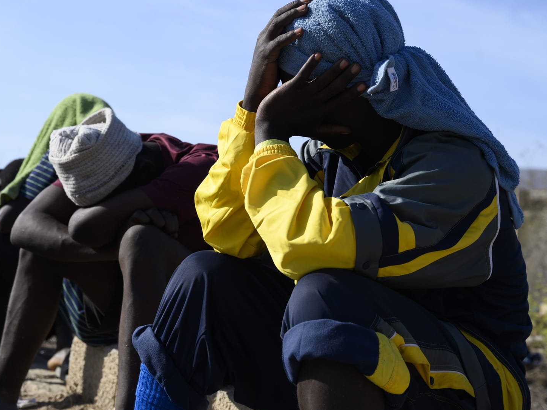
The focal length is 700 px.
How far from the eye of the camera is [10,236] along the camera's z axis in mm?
3093

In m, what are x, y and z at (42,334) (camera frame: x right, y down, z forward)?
(-0.97, 0.55, 2.91)

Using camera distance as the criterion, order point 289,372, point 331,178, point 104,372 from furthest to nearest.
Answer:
point 104,372, point 331,178, point 289,372

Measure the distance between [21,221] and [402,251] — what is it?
188 cm

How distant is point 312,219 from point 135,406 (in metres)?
0.70

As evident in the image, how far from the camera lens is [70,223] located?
2782 mm

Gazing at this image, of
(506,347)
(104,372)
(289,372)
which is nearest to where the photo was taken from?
(289,372)

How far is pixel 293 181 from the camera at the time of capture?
176cm

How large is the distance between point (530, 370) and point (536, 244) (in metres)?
5.39

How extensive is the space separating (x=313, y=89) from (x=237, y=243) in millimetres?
476

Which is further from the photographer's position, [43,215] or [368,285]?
[43,215]

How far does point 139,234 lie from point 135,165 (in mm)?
597

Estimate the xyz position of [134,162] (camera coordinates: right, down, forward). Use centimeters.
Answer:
(-61, -18, 303)

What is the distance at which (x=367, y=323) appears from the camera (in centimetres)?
153

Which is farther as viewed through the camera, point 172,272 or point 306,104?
point 172,272

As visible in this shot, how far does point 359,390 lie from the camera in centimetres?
149

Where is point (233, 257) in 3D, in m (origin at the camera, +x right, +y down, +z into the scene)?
(-0.11, 0.14, 1.93)

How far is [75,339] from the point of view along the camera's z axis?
3843 millimetres

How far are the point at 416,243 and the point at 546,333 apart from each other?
4927 mm

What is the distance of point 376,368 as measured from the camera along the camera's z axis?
1473 mm

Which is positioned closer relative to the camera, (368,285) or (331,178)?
(368,285)

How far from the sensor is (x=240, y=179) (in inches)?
78.5

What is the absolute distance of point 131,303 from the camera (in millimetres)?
2430
